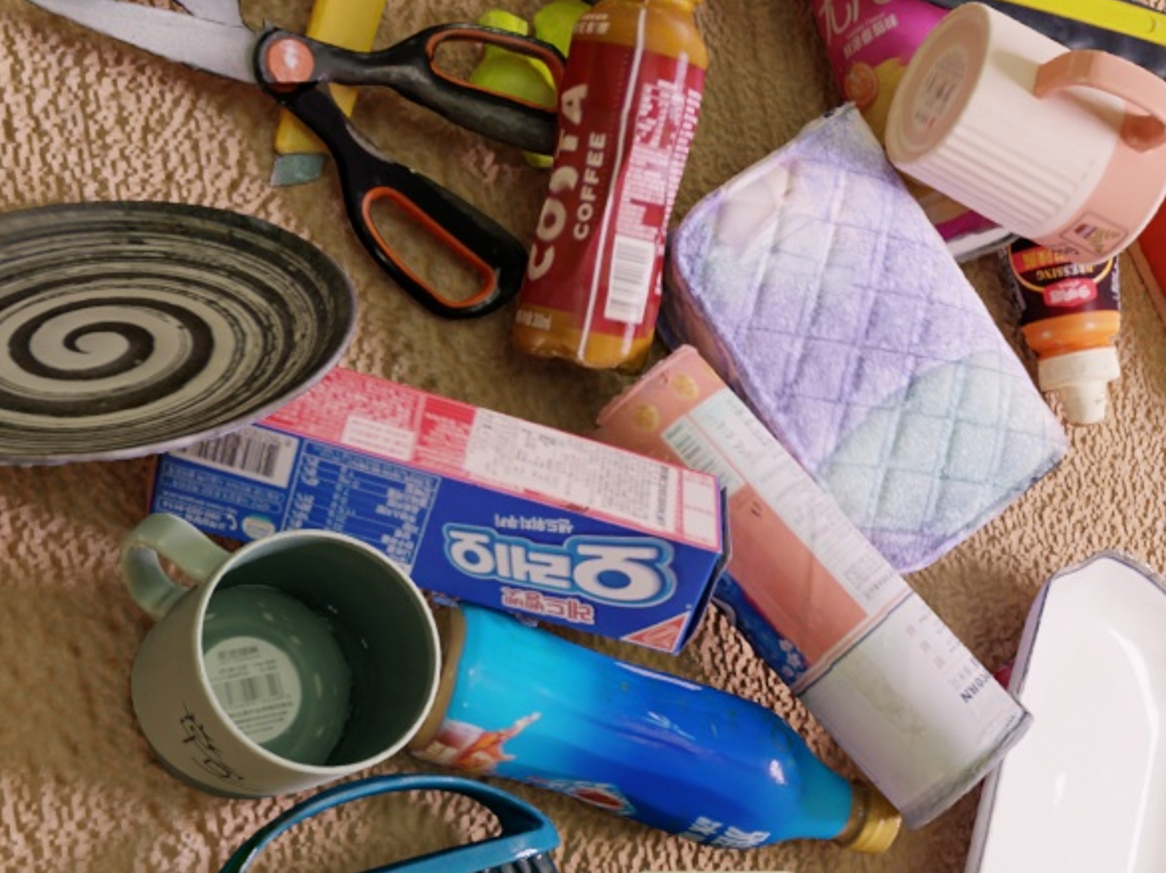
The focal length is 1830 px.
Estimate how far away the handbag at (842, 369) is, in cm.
83.0
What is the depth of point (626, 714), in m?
0.713
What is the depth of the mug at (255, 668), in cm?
64.1
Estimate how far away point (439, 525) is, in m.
0.659
